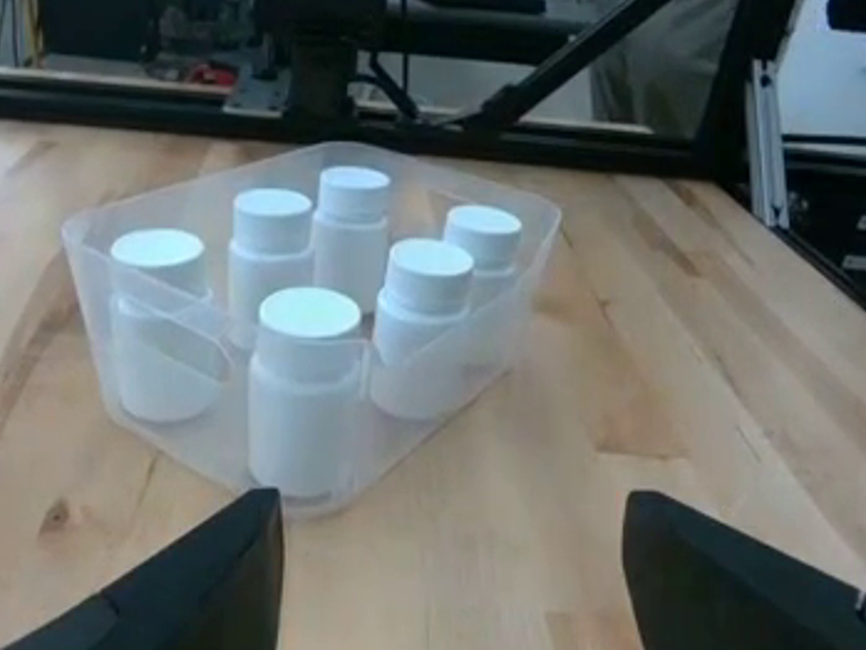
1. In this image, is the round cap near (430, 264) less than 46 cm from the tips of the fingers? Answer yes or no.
Yes
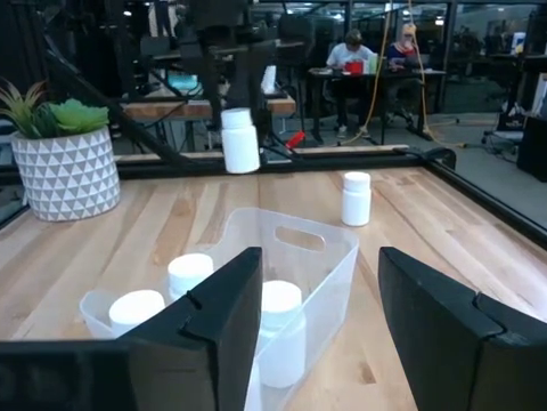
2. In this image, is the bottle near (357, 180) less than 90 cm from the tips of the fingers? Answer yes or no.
Yes
